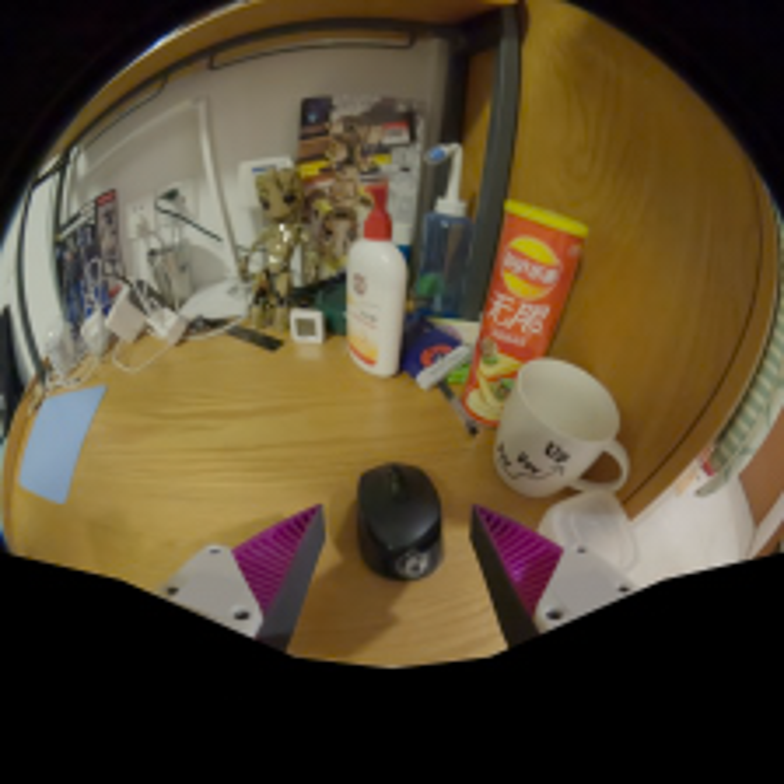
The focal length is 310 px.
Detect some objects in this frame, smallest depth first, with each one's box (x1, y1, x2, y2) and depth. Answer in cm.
red chip canister: [462, 200, 588, 427]; 18.2 cm
white plastic lid: [539, 490, 637, 574]; 18.3 cm
black computer mouse: [357, 462, 441, 581]; 20.4 cm
white mug: [494, 360, 630, 497]; 25.8 cm
white pump bottle: [346, 186, 410, 378]; 27.1 cm
Groot figurine: [242, 168, 318, 332]; 33.7 cm
white plastic lid: [434, 196, 466, 217]; 34.2 cm
white power adapter: [147, 308, 189, 346]; 36.3 cm
small white digital clock: [290, 308, 326, 343]; 37.9 cm

